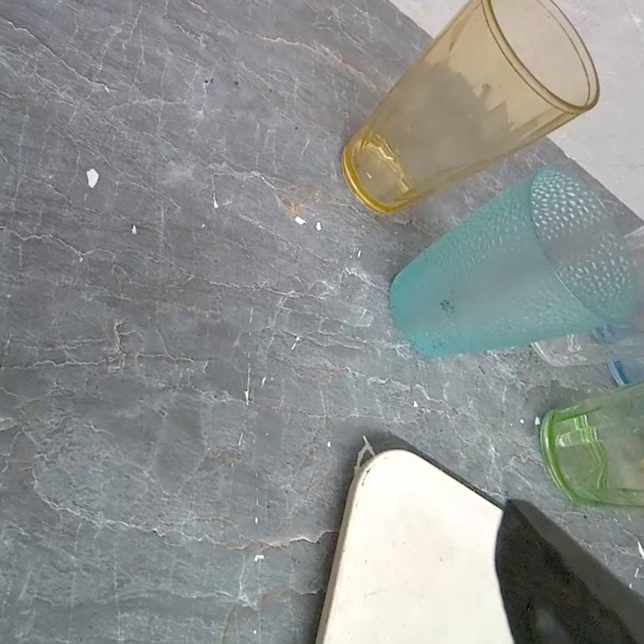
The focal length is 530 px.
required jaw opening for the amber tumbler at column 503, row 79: 0.071 m.
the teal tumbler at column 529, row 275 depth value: 0.254 m.
